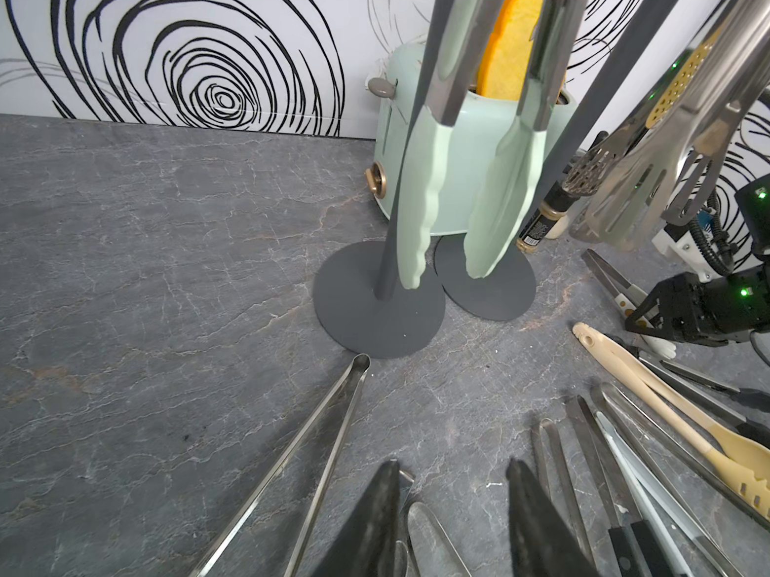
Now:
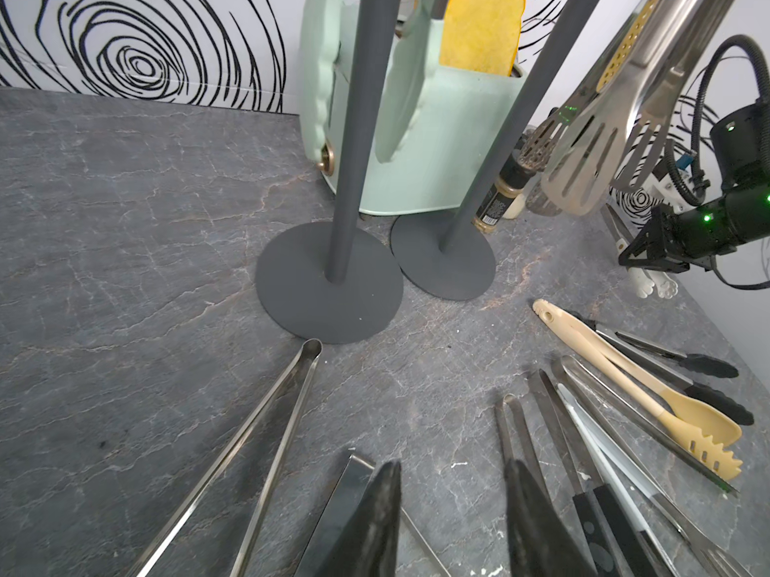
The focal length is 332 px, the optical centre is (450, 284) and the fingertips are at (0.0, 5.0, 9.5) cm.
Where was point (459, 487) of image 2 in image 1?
[493, 508]
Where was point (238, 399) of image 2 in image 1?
[295, 405]
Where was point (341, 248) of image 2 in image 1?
[391, 268]
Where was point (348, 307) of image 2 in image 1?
[394, 324]
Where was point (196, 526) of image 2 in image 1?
[258, 518]
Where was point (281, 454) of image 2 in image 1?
[332, 460]
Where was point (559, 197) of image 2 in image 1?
[603, 231]
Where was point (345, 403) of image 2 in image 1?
[389, 416]
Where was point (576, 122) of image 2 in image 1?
[625, 157]
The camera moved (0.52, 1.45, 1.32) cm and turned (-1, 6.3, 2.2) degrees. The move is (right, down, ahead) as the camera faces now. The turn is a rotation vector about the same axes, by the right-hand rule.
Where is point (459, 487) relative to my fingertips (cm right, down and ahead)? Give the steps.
Same point in image 1: (493, 508)
Lens distortion: small, but non-square pixels can throw off triangulation
Depth by eye ≈ 27.5 cm
Right of the camera ≈ 0.7 cm
Down from the camera ≈ 15.8 cm
Offset = (right, down, depth) - fingertips = (0.7, 15.8, 27.5) - (0.0, 5.0, 9.5) = (0.7, 10.8, 18.0) cm
Between the fingers? no
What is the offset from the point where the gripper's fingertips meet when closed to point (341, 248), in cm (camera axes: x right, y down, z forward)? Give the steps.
Same point in image 1: (391, 268)
Lens distortion: small
With the camera's turn undone = (391, 268) rotated by (1, -6.3, -2.2) degrees = (352, 265)
Parallax in y = 265 - 248 = 17 px
Pixels from centre = 265 - 284 = -19 px
Depth = (focal length × move down - pixels from centre × move ahead) / parallax = (332 × 1.45 - (-19) × 1.32) / 17 = (481.4 - (-25.08)) / 17 = 506.48 / 17 = 29.8 cm
Right of the camera ≈ -9.8 cm
Down from the camera ≈ -3.0 cm
Offset = (right, down, depth) - fingertips = (-9.8, -3.0, 29.8) - (0.0, 5.0, 9.5) = (-9.8, -8.0, 20.3) cm
Between the fingers? no
